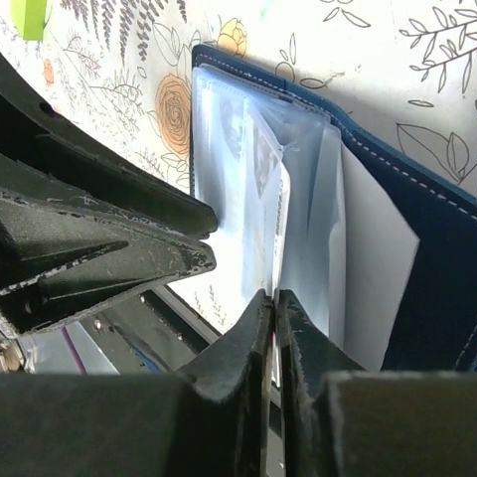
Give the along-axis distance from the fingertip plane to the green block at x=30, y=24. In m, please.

About 0.226 m.

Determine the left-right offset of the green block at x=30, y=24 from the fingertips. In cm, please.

17.3 cm left, roughly.

